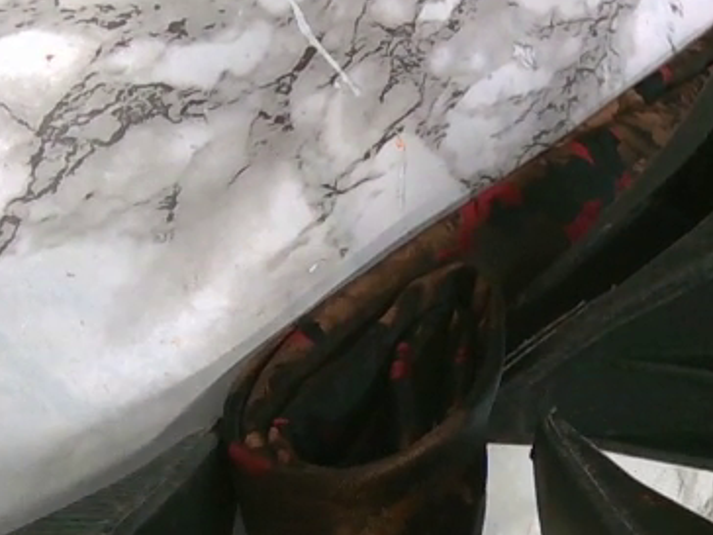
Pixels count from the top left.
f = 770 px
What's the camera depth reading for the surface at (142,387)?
150 mm
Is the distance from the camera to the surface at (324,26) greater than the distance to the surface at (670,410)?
yes
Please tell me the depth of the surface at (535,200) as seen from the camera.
215 mm
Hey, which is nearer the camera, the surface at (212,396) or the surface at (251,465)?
the surface at (251,465)
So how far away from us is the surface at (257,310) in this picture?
168 mm
